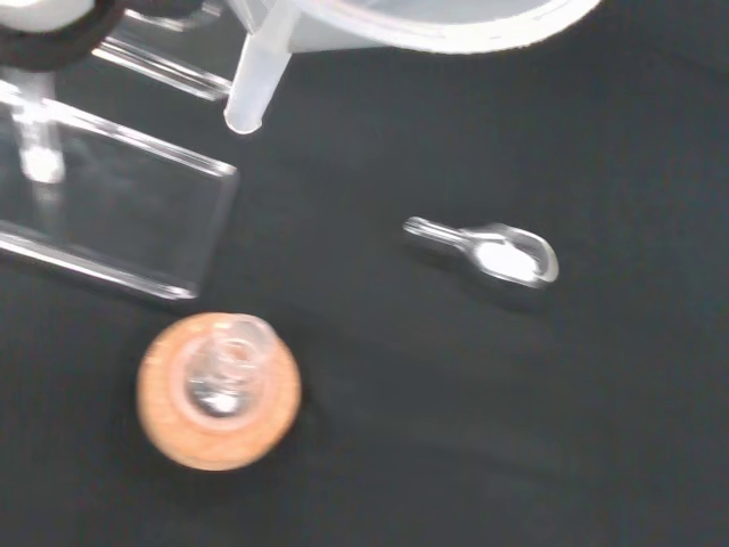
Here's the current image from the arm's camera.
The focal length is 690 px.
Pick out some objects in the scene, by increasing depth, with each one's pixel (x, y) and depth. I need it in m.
- round cork stand: [185, 440], 0.343 m
- clear acrylic stand: [83, 193], 0.408 m

